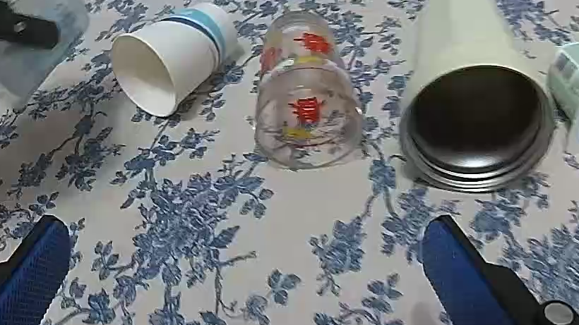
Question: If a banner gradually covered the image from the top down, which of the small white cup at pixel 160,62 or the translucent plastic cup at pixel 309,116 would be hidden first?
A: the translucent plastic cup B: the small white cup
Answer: B: the small white cup

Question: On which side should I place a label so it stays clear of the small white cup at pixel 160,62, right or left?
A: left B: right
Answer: B: right

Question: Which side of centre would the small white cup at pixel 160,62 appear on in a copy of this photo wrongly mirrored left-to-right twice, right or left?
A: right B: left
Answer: B: left

